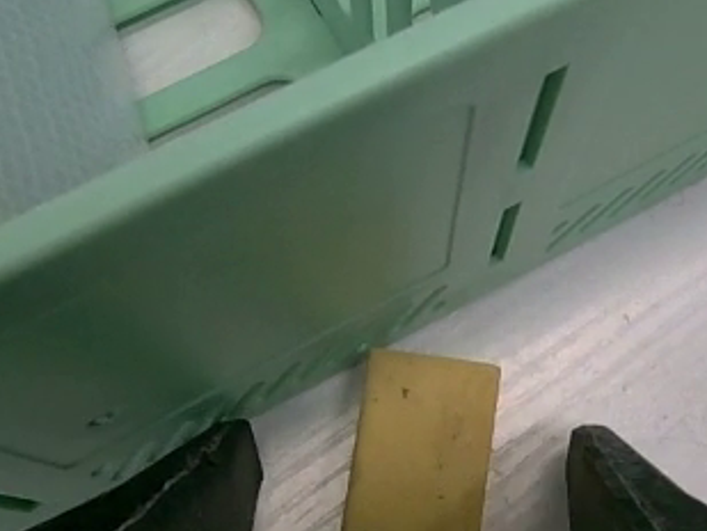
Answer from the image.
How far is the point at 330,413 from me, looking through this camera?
The point at 330,413 sits about 0.154 m away.
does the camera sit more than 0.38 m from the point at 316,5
no
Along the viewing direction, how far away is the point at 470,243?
Roughly 0.126 m from the viewpoint.
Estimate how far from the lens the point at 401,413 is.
It's 0.141 m away.
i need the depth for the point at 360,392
0.155 m.
